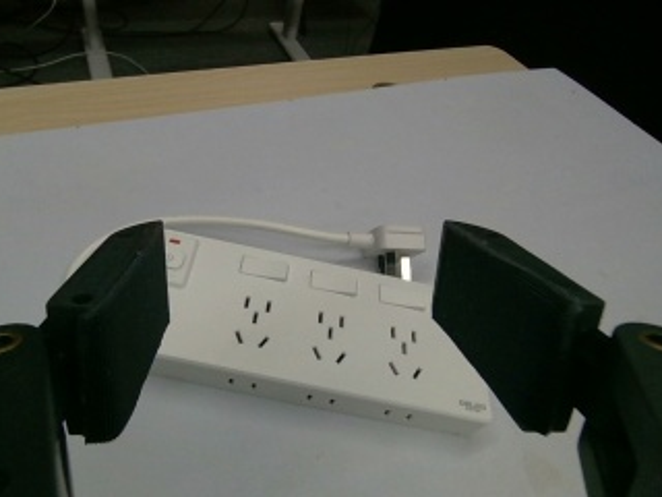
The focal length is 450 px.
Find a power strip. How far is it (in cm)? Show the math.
Position in the image: (305, 332)
Endpoints: (311, 405), (340, 267)
Size in pixels = √((340 − 311)² + (405 − 267)²) = 141 px
Real size ≈ 8.7 cm
Depth = focal length × real size ÷ size in pixels = 450 × 8.7 ÷ 141 = 27.8 cm
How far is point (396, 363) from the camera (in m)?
0.25
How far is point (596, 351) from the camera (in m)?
0.07
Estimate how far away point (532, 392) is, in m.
0.08
